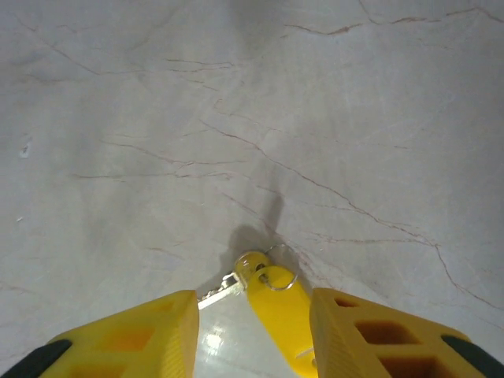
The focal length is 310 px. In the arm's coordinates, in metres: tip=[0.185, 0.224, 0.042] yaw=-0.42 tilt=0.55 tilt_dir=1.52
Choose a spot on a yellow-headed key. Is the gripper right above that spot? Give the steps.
Yellow-headed key: at (279, 315)
Spot straight below the gripper: (268, 283)
Gap right in the picture ≈ 0.003 m
Gap up in the picture ≈ -0.013 m
Picture right, in the arm's axes = (cos(yaw), sin(yaw)) = (cos(-0.42), sin(-0.42)) = (0.913, -0.408)
Picture up, in the arm's axes = (-sin(yaw), cos(yaw)) = (0.408, 0.913)
Move = gap right · picture right + gap up · picture up = 0.003 · (0.913, -0.408) + (-0.013) · (0.408, 0.913) = (-0.003, -0.013) m
New position = tip + move = (0.185, 0.224) + (-0.003, -0.013) = (0.182, 0.211) m
Length of the move = √((-0.003)² + (-0.013)²) = 0.013 m
Lined up (within 0.02 m)? 0.013 < 0.02, so yes
